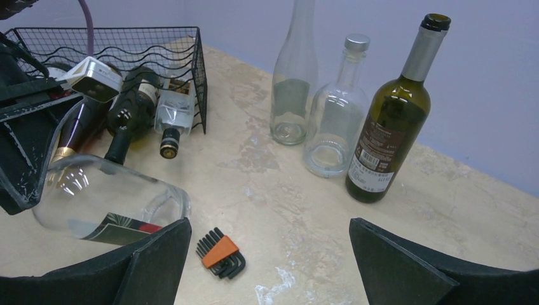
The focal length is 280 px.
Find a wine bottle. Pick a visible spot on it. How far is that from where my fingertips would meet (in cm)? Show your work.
Where the fingertips would meet: at (270, 224), depth ~ 14.6 cm
Wine bottle: at (399, 109), depth ~ 34.6 cm
Ahead = object depth - fingertip depth = 34.6 - 14.6 = 20.0 cm
Right of the fingertips ~ 16.0 cm
Down from the fingertips ~ -9.4 cm
Distance = sqrt(ahead**2 + right**2 + down**2) = sqrt(20.0**2 + 16.0**2 + (-9.4)**2) = 27.3 cm
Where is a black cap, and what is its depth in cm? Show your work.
Pixel: (436, 22)
Edge pixels: (423, 20), (449, 25)
Size in the image = sqrt((449 - 423)**2 + (25 - 20)**2) = 26 px
Actual size ~ 2.7 cm
Depth = focal length * actual size / size in the image = 280 * 2.7 / 26 = 29.1 cm
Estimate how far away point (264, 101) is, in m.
0.68
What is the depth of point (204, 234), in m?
0.42
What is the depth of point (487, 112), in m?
0.50
